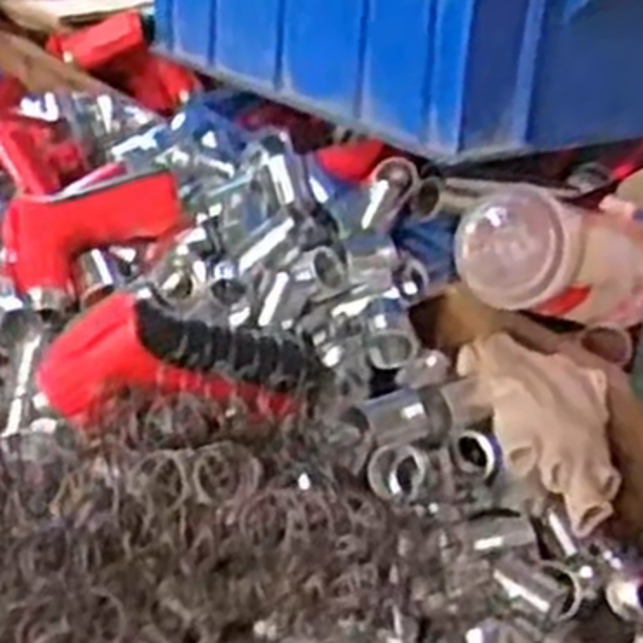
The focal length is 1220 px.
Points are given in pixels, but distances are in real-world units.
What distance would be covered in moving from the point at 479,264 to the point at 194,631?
0.858ft

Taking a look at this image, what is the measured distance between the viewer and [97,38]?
1034mm

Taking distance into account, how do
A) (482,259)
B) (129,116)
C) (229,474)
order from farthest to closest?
(129,116) → (482,259) → (229,474)

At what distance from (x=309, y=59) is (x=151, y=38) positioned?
0.22 m

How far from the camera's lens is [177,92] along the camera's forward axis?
1076 mm

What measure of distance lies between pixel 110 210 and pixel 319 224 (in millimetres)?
142

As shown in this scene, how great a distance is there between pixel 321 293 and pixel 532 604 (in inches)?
8.68

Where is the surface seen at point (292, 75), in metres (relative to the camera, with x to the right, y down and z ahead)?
(-0.022, -0.182, 0.894)

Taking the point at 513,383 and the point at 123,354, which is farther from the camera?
the point at 513,383

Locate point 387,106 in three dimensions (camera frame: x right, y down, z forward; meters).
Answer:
(0.044, -0.144, 0.815)

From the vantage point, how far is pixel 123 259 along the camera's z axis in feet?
2.52

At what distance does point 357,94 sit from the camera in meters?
0.84

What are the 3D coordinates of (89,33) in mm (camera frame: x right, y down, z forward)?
(-203, -252, 1038)

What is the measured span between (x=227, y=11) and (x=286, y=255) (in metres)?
0.28

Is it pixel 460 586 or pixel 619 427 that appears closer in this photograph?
pixel 460 586

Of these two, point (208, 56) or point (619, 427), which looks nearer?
point (619, 427)

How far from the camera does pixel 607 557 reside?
72.3 cm

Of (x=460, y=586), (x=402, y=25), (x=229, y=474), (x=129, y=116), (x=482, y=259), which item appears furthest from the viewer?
(x=129, y=116)

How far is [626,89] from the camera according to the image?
838 mm

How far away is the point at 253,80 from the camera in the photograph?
3.055ft

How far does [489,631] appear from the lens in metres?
0.58

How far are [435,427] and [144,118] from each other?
41.0 cm

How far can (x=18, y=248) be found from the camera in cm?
70.9
